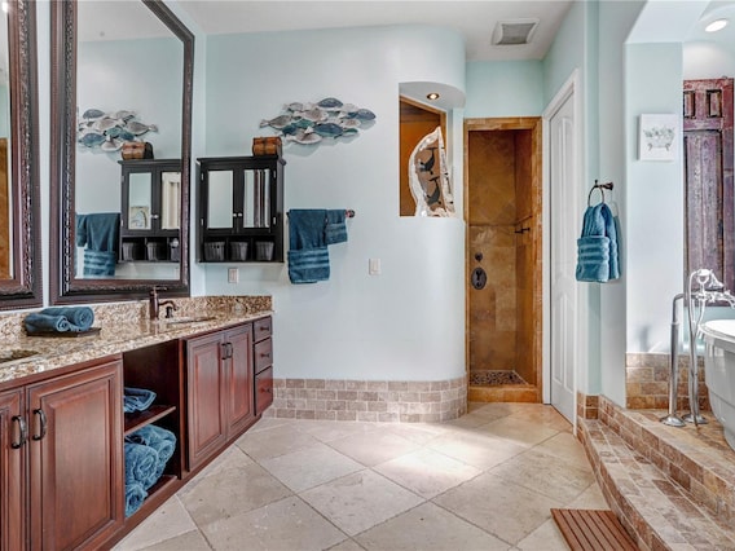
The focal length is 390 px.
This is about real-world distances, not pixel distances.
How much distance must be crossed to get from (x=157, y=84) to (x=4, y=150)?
1.25m

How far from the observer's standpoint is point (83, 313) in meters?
1.82

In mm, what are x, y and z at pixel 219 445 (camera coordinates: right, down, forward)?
(-891, 1028, 2396)

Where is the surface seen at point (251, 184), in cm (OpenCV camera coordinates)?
(-89, -70, 304)

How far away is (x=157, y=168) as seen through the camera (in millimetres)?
2643

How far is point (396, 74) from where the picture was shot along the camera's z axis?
120 inches

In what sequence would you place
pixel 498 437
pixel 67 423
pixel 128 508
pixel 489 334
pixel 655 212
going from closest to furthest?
pixel 67 423, pixel 128 508, pixel 655 212, pixel 498 437, pixel 489 334

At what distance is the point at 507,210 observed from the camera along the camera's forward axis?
164 inches

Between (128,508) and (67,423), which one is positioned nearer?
(67,423)

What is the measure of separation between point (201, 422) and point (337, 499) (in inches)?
34.1

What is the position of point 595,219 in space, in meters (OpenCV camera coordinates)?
(1.38, -0.34, 2.29)

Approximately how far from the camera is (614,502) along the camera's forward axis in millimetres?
1789

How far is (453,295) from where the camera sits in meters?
3.11

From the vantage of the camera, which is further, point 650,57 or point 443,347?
point 443,347

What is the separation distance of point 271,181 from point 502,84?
221 cm

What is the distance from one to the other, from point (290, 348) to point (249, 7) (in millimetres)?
2576

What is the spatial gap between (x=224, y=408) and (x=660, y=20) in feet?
11.0

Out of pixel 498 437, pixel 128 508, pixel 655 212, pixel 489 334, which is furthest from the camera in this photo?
pixel 489 334

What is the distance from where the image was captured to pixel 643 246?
2.24m

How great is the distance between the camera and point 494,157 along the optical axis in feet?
13.7

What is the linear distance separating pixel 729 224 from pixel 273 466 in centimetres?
323

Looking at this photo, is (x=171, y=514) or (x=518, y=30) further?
(x=518, y=30)

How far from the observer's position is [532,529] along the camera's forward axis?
170 cm
